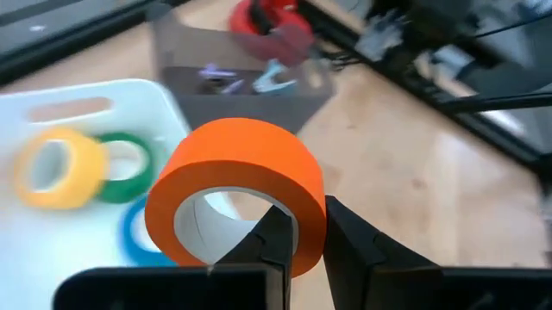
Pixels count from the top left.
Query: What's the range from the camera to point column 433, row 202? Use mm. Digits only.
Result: 403
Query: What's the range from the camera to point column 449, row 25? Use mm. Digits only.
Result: 449
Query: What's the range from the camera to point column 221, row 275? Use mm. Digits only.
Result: 35
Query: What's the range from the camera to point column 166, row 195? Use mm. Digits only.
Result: 83
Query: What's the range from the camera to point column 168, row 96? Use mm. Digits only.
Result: 234
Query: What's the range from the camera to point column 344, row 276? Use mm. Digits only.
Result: 76
